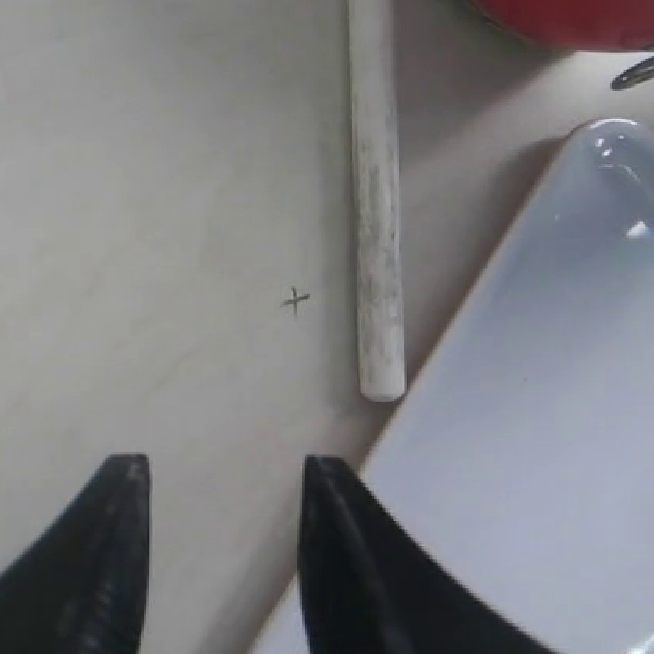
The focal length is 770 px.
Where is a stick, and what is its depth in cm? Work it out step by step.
Pixel: (374, 371)
Endpoints: (356, 184), (396, 183)
Apparent size = sqrt((396 - 356)^2 + (184 - 183)^2) = 40 px
Physical size: about 1.3 cm
Distance from the camera = focal length * physical size / apparent size = 770 * 1.3 / 40 = 25.0 cm
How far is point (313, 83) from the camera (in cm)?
24.1
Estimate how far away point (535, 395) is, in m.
0.275
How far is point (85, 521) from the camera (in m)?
0.092
